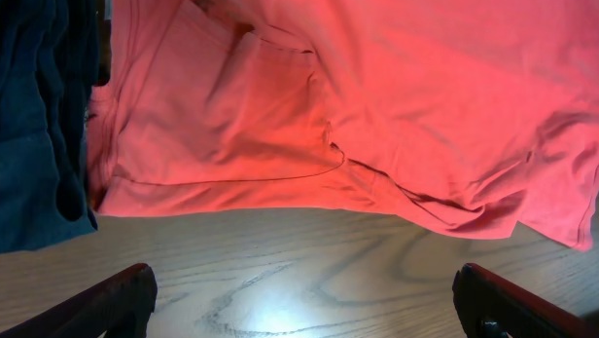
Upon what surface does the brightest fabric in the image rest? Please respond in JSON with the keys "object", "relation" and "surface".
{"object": "red cloth", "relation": "on", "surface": "wooden surface"}
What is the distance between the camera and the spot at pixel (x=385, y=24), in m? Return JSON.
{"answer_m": 0.368}
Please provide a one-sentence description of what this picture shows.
A wrinkled coral-red cloth lies spread over a grey-brown wood-grain surface, with a dark blue fabric at the left and two dark gripper fingers visible at the lower corners.
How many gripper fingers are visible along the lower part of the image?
Two gripper fingers.
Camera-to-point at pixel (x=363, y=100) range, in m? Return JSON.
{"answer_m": 0.360}
